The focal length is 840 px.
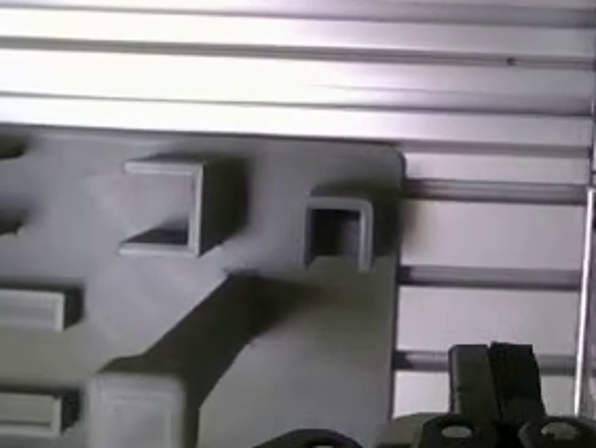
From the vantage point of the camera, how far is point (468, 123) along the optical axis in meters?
0.364

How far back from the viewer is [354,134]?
0.372m

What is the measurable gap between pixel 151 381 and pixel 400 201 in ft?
0.524

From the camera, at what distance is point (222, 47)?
1.233 ft

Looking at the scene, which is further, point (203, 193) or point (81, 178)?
point (81, 178)

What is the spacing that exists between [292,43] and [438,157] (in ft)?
0.270

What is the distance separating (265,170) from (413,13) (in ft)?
0.313

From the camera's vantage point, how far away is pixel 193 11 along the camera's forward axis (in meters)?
0.376

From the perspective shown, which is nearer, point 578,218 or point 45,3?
point 578,218

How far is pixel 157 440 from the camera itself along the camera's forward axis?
250 mm

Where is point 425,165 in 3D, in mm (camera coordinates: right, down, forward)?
(57, -26, 370)

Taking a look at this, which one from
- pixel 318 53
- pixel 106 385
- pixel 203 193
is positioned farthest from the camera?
pixel 318 53

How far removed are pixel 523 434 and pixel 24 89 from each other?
0.326 meters

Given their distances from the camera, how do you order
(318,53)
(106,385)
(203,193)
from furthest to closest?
(318,53) → (203,193) → (106,385)

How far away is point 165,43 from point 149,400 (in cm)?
18.5

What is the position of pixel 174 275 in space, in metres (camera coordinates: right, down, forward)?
(-0.054, 0.022, 0.387)

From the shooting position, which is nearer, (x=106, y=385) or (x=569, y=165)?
(x=106, y=385)

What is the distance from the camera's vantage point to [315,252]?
35.6 cm

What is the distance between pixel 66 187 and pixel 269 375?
0.123m

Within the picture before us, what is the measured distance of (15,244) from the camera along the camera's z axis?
395 millimetres

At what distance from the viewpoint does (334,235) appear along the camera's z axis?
0.361 m

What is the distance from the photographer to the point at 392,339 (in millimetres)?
379

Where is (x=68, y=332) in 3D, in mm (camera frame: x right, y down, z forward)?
(-101, 48, 397)
